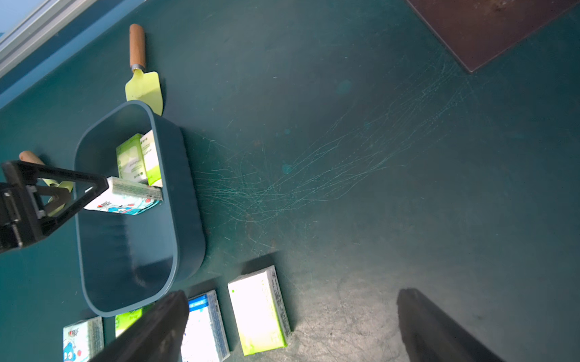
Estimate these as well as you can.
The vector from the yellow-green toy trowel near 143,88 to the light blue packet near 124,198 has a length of 189mm.
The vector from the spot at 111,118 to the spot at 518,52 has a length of 495mm.
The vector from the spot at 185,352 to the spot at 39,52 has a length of 621mm.
